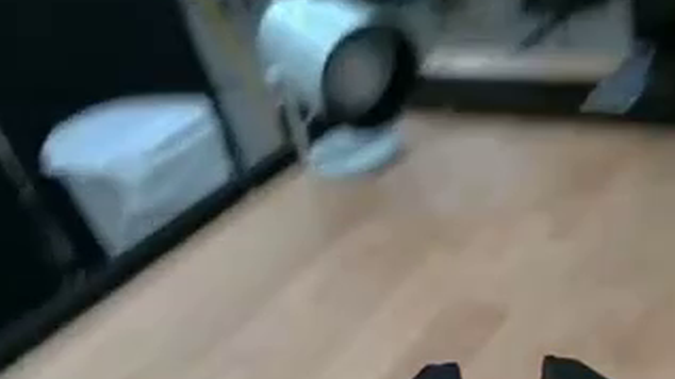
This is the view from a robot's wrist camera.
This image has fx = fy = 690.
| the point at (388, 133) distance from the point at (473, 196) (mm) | 185 |
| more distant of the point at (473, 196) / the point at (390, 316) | point at (473, 196) |
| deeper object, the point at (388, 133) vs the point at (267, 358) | point at (388, 133) |
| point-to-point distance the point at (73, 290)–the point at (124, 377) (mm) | 136 |
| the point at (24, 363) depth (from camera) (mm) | 589 |
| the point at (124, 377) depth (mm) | 538 |
